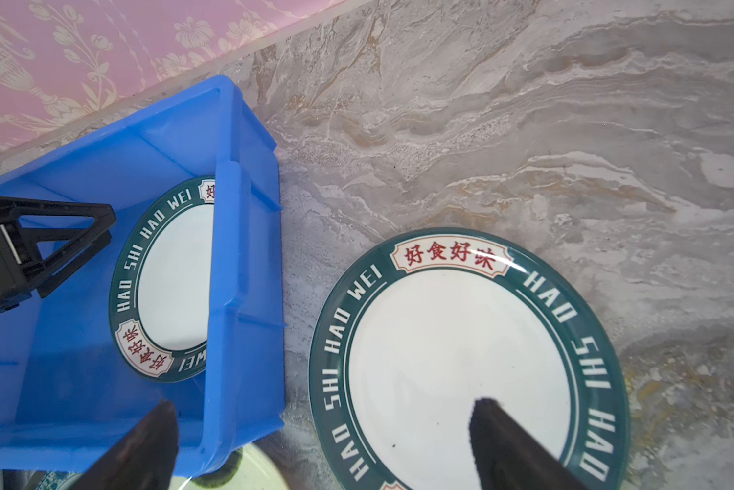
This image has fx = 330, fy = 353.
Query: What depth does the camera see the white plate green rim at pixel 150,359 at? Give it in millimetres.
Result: Approximately 286 mm
